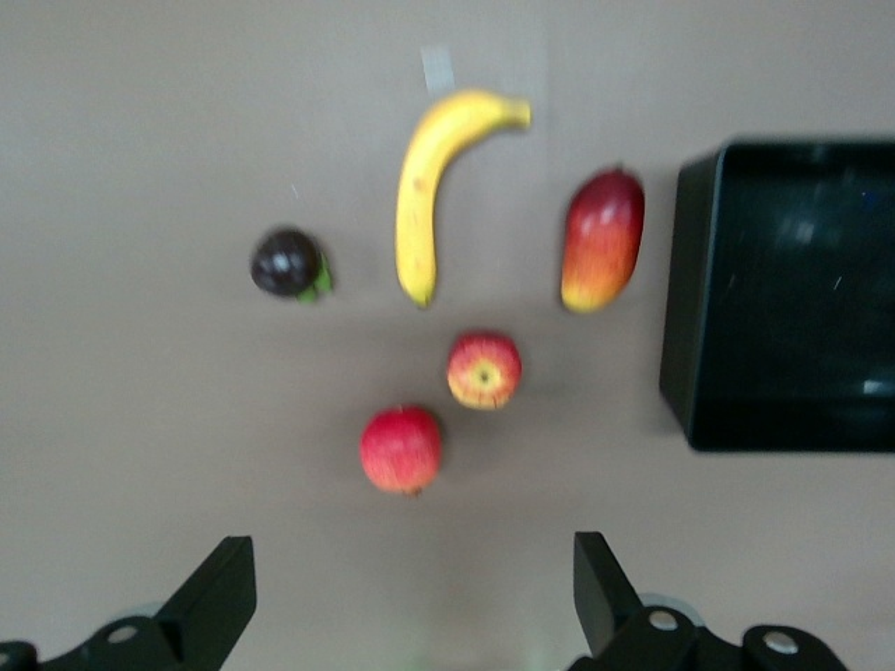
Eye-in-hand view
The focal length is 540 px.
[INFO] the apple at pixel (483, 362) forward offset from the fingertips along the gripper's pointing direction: 0.298 metres
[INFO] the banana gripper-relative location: Right 0.020 metres, then up 0.218 metres, then forward 0.292 metres
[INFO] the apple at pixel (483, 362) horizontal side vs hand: Right
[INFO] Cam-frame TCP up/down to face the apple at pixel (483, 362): Up
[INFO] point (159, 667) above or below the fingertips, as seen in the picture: Below
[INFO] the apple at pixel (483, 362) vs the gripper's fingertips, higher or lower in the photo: Higher
